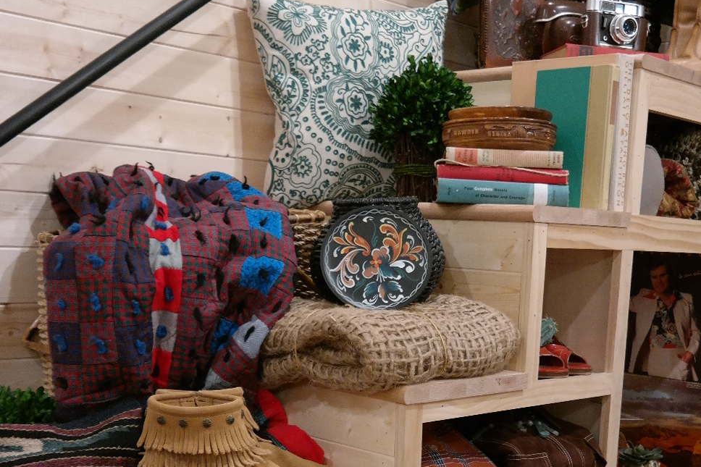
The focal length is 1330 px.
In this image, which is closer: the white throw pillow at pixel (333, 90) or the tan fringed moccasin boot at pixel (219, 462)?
the tan fringed moccasin boot
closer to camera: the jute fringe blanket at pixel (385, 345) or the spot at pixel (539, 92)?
the jute fringe blanket at pixel (385, 345)
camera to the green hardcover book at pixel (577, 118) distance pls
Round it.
2.4 metres
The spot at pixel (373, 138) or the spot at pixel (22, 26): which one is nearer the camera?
the spot at pixel (22, 26)
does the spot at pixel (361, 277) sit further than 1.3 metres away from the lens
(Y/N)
Y
